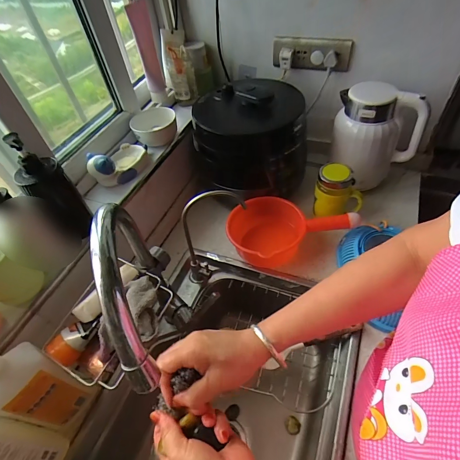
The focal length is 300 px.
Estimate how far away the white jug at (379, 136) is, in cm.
76.7
